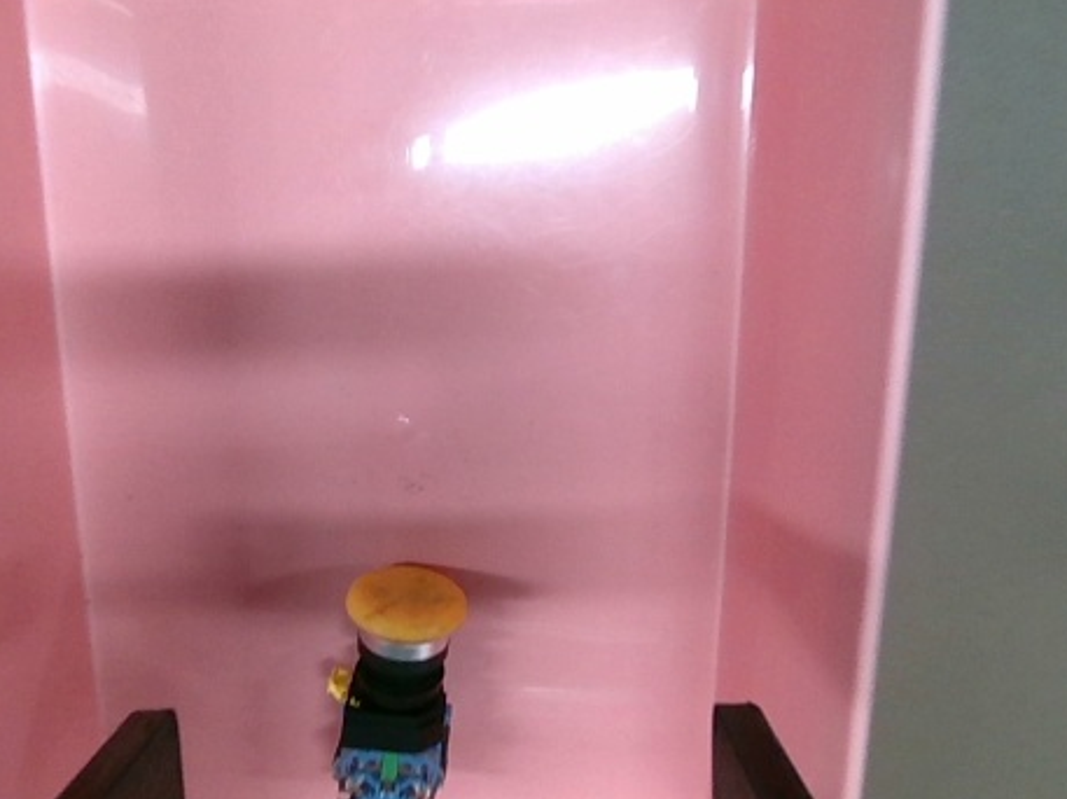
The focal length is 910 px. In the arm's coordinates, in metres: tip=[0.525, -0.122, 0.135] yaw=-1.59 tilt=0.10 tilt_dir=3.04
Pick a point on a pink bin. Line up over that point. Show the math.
Pink bin: pixel (272, 213)
Going straight down, the gripper lands at: (473, 488)
Offset right in the image ≈ -0.060 m
Offset up in the image ≈ 0.089 m
Image right, in the arm's axes = (cos(yaw), sin(yaw)) = (cos(-1.59), sin(-1.59)) = (-0.019, -1.000)
Image up, in the arm's axes = (-sin(yaw), cos(yaw)) = (1.000, -0.019)
Move = offset right × image right + offset up × image up = -0.060 × (-0.019, -1.000) + 0.089 × (1.000, -0.019) = (0.090, 0.058) m
Target = tip + move = (0.525, -0.122) + (0.090, 0.058) = (0.615, -0.064) m
Distance to move = √(0.090² + 0.058²) = 0.107 m
Lined up already (within 0.02 m)? 0.107 ≥ 0.02, so no
